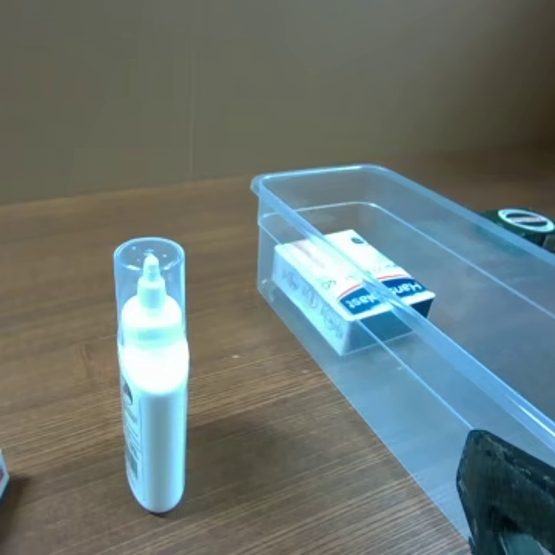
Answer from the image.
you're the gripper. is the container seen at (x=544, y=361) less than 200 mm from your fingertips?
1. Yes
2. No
2
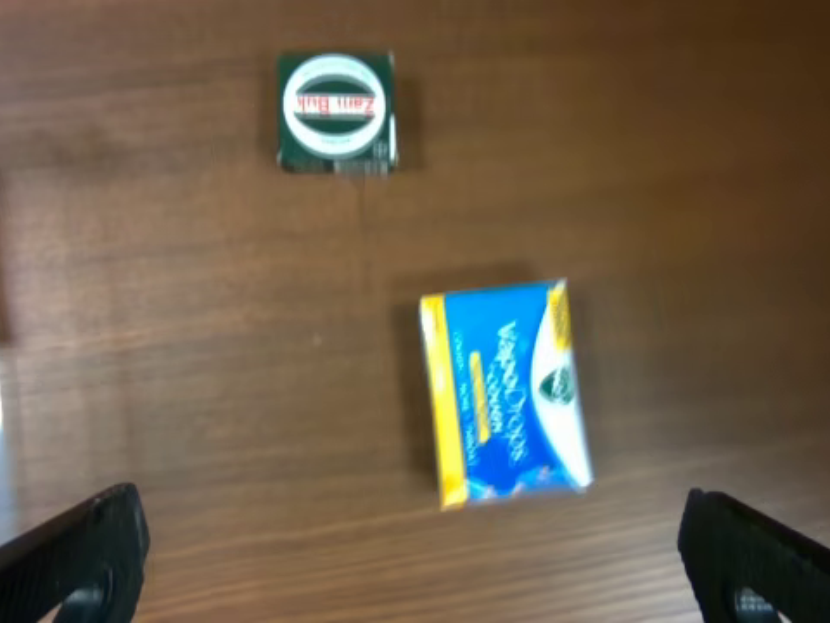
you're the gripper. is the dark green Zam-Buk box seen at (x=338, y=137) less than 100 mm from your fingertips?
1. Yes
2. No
2
